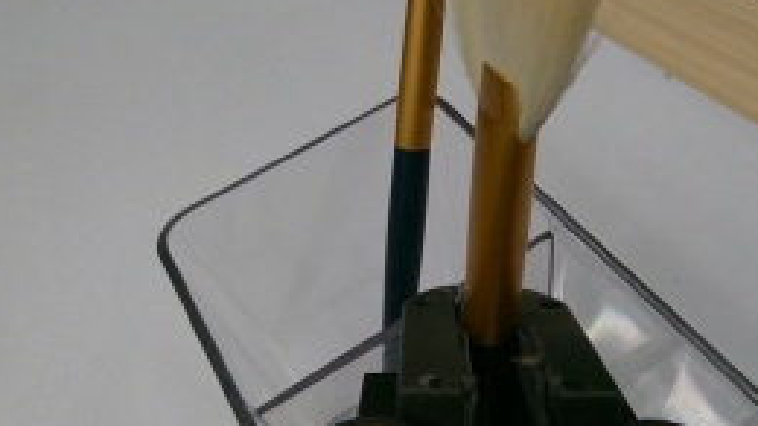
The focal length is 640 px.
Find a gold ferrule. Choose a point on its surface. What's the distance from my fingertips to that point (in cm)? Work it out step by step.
Where the fingertips would meet: at (466, 328), depth: about 11.2 cm
Gold ferrule: at (505, 156), depth: about 8.4 cm
Ahead = object depth - fingertip depth = 8.4 - 11.2 = -2.8 cm
Right of the fingertips: about 0.3 cm
Down from the fingertips: about -2.4 cm
Straight-line distance = sqrt(ahead^2 + right^2 + down^2) = sqrt((-2.8)^2 + 0.3^2 + (-2.4)^2) = 3.7 cm
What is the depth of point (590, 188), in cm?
24.1
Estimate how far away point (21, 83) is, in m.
0.349
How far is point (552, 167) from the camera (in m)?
0.250
